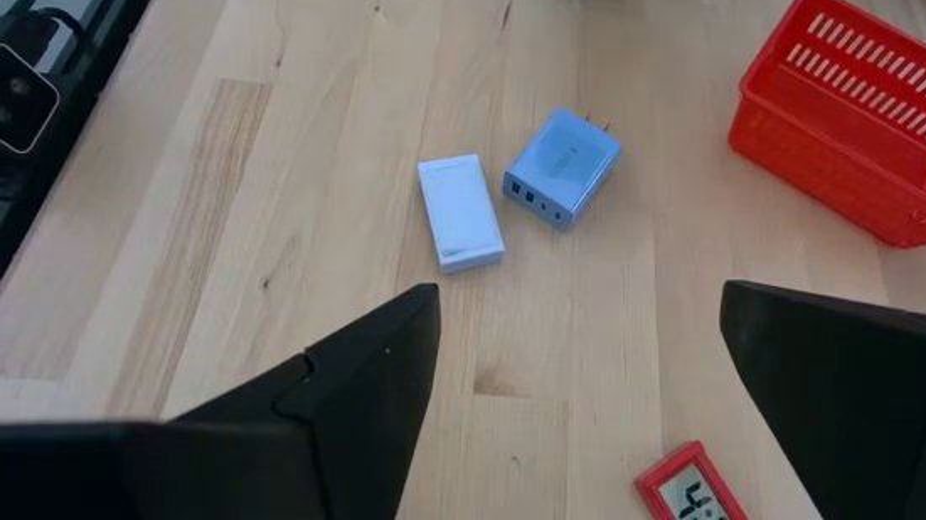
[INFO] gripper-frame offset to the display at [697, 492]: 64 millimeters to the right, 154 millimeters down, 95 millimeters forward
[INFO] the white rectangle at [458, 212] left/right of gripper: Left
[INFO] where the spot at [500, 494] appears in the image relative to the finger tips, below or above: Below
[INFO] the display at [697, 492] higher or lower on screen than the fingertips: Lower
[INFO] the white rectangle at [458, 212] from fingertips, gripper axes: 53 millimeters to the left, 47 millimeters down, 180 millimeters forward
